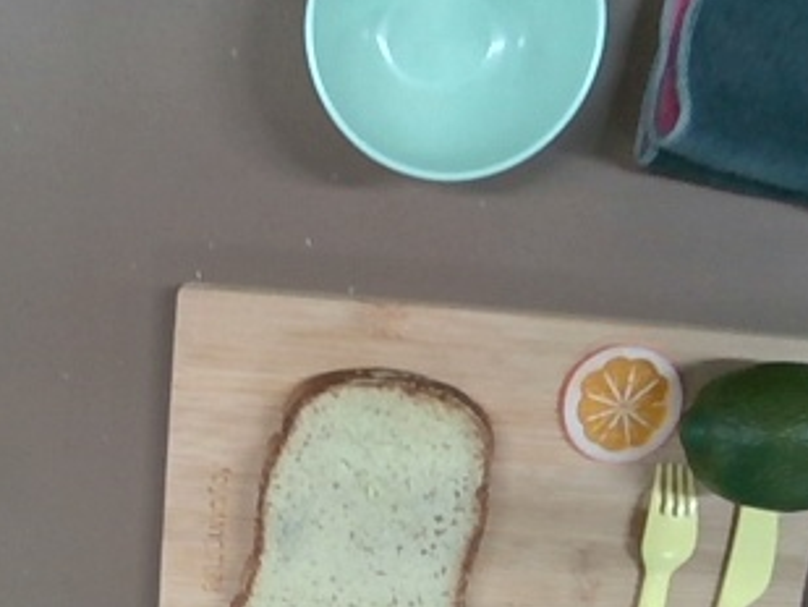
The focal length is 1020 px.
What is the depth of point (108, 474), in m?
0.51
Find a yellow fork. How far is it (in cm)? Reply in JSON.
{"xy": [670, 516], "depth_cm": 48.7}
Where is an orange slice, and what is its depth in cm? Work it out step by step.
Pixel: (623, 398)
Edge pixels: (560, 404), (681, 404)
Apparent size = 681 - 560 = 121 px
Actual size: about 5.7 cm
Depth = focal length * actual size / apparent size = 1020 * 5.7 / 121 = 48.0 cm
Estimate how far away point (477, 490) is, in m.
0.49
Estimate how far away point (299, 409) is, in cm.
48.5
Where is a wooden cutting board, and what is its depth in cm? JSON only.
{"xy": [555, 576], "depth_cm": 50.7}
